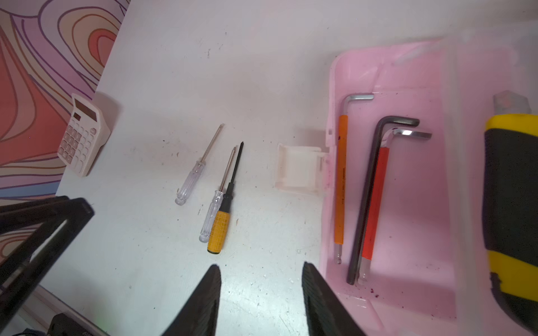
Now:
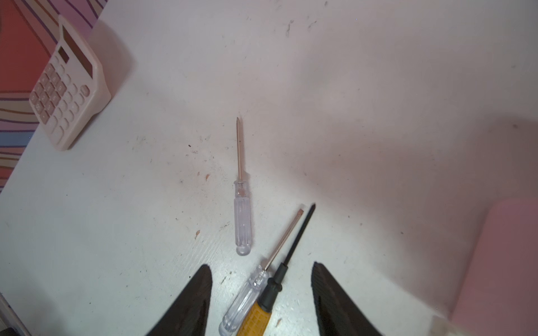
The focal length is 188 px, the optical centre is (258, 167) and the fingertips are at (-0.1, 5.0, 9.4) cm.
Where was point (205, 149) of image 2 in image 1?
[173, 138]
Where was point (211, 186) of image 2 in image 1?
[181, 158]
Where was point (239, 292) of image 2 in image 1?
[208, 213]
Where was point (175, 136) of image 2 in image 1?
[154, 138]
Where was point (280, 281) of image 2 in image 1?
[231, 192]
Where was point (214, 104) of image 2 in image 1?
[174, 111]
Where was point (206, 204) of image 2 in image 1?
[180, 170]
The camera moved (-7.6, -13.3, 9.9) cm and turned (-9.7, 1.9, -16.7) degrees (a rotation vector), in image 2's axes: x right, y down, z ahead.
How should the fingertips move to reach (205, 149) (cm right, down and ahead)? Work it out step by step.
Same point in image 1: (173, 138)
Lens distortion: small
With the camera's turn undone = (173, 138) rotated by (9.7, -1.9, 16.7) degrees = (178, 78)
Shift in y = 78 - 149 = -71 px
Pixels from centre = 78 - 167 = -89 px
Depth = (focal length * move down - pixels from centre * move ahead) / shift = (188 * (-13.3) - (-89) * 9.9) / (-71) = (-2500.4 - (-881.1)) / (-71) = -1619.3 / (-71) = 22.8 cm
Right of the camera: about -6.4 cm
Down from the camera: about -2.0 cm
From the fingertips = (right, down, depth) - fingertips = (-6.4, -2.0, 22.8) - (-0.1, 5.0, 9.4) = (-6.3, -7.0, 13.4) cm
Between the fingers? no
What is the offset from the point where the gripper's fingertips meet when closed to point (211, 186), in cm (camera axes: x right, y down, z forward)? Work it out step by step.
Same point in image 1: (181, 158)
Lens distortion: small
With the camera's turn undone = (181, 158) rotated by (9.7, -1.9, 16.7) degrees = (182, 102)
Shift in y = 102 - 186 = -84 px
Pixels from centre = 102 - 167 = -65 px
Depth = (focal length * move down - pixels from centre * move ahead) / shift = (188 * (-13.3) - (-65) * 9.9) / (-84) = (-2500.4 - (-643.5)) / (-84) = -1856.9 / (-84) = 22.1 cm
Right of the camera = (x - centre x) * depth / focal length = (211 - 258) * 22.1 / 188 = -5.5 cm
Down from the camera = (y - centre y) * depth / focal length = (186 - 167) * 22.1 / 188 = 2.2 cm
From the fingertips = (right, down, depth) - fingertips = (-5.5, 2.2, 22.1) - (-0.1, 5.0, 9.4) = (-5.4, -2.8, 12.7) cm
Between the fingers? no
